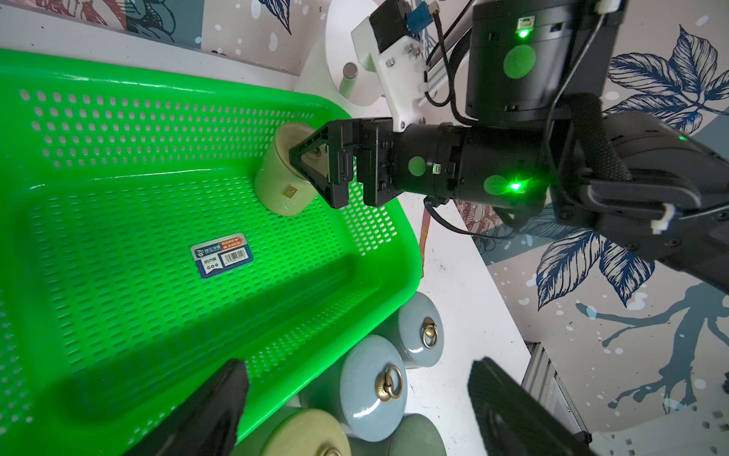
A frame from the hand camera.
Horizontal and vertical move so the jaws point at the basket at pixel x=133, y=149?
It needs 20.9 cm to the left and 3.8 cm up.
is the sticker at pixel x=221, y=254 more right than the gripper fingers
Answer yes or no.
no
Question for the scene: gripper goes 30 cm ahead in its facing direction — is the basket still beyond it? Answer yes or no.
no
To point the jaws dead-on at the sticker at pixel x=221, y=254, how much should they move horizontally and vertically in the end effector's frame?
The in-plane displacement from the gripper axis to the sticker at pixel x=221, y=254 amounts to 15.1 cm to the left and 6.6 cm down.
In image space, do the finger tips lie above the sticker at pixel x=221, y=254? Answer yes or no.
No.
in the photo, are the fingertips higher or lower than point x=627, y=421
In the photo, the fingertips appear higher than point x=627, y=421.
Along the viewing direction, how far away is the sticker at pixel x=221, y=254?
Looks like 27.9 cm.
